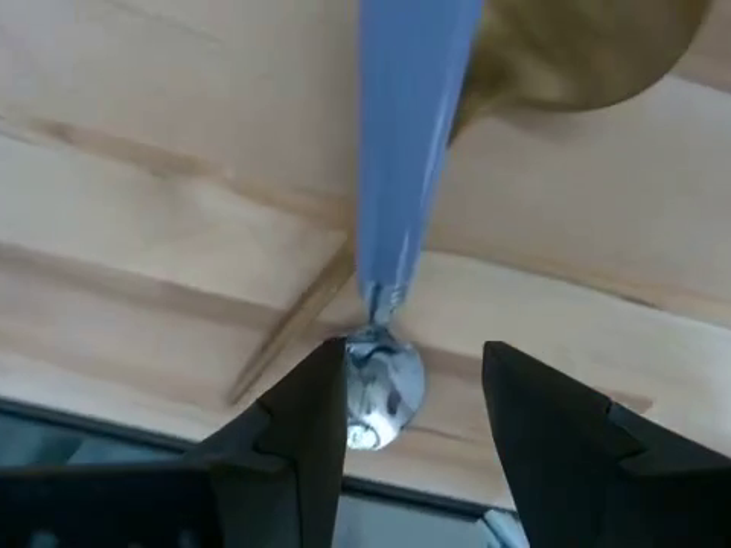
[request] In image space from the wrist cam, does the gripper go up or down toward the pale lavender handle @ column 395, row 229?
1. down 2. up
[reply] 2
